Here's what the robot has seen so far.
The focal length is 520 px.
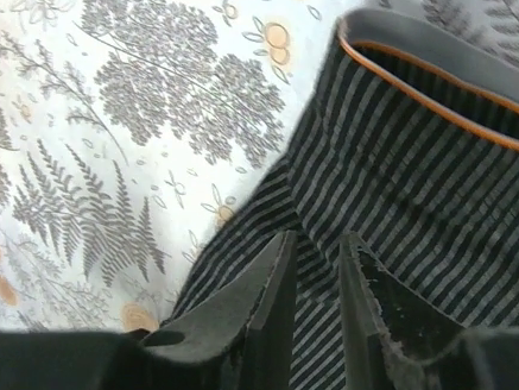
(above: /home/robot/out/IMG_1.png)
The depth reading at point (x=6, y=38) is thirty-two centimetres.
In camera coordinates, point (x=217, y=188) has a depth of twenty-six centimetres.
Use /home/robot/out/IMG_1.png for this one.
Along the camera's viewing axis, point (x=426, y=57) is seventeen centimetres out.
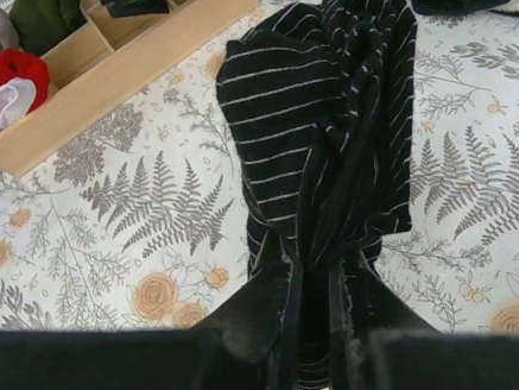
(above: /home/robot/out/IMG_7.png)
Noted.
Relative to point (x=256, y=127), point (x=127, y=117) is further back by forty-one centimetres.
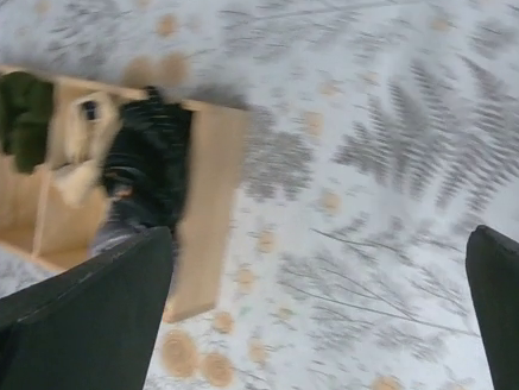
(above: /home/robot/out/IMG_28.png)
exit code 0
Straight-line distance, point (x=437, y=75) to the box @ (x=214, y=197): eighteen centimetres.
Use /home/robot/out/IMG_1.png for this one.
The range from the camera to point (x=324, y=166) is twenty centimetres.
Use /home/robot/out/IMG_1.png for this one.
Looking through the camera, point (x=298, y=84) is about twenty-one centimetres away.
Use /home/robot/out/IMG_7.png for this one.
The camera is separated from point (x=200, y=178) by forty-eight centimetres.
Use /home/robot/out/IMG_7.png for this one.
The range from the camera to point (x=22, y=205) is fifty-three centimetres.
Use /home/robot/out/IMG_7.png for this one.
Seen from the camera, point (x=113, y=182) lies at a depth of fifty-one centimetres.
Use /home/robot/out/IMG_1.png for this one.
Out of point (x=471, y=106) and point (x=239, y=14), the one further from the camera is point (x=239, y=14).
